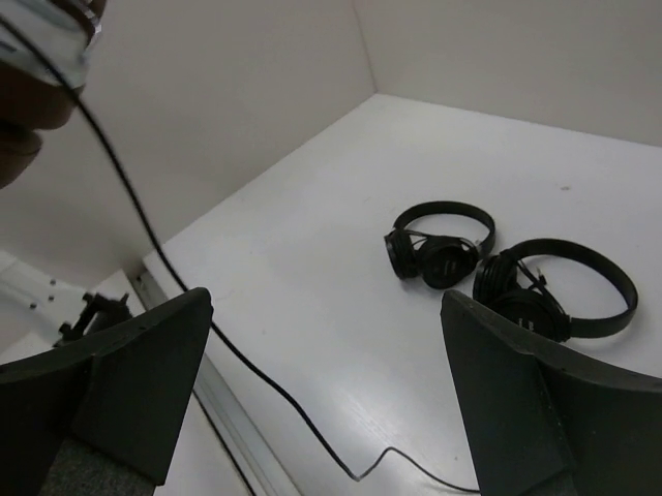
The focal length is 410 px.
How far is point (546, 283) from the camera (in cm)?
50.3
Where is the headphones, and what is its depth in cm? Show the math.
Location: (445, 258)
Endpoints: (386, 245), (492, 245)
Apparent span = 492 - 386 = 106 px
Real span ≈ 14.5 cm
Depth = focal length · real span / apparent span = 410 · 14.5 / 106 = 56.1 cm
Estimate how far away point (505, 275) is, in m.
0.462
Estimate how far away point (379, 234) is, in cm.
66.3
